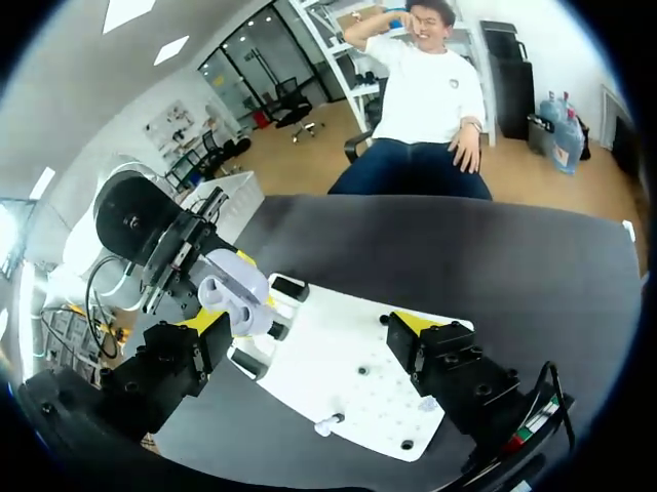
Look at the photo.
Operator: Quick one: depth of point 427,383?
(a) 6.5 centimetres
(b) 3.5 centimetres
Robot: (a) 6.5 centimetres
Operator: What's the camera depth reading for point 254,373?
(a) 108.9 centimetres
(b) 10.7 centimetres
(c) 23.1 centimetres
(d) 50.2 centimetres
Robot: (c) 23.1 centimetres
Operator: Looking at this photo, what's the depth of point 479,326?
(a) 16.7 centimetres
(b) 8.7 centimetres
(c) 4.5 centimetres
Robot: (a) 16.7 centimetres
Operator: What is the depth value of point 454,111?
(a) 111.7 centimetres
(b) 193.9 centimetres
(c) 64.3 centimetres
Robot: (c) 64.3 centimetres
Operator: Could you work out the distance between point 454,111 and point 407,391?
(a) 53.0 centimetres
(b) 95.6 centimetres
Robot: (b) 95.6 centimetres
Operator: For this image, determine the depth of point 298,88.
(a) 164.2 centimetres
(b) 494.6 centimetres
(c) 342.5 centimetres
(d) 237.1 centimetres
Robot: (d) 237.1 centimetres
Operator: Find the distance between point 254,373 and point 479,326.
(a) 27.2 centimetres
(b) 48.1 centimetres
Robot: (a) 27.2 centimetres
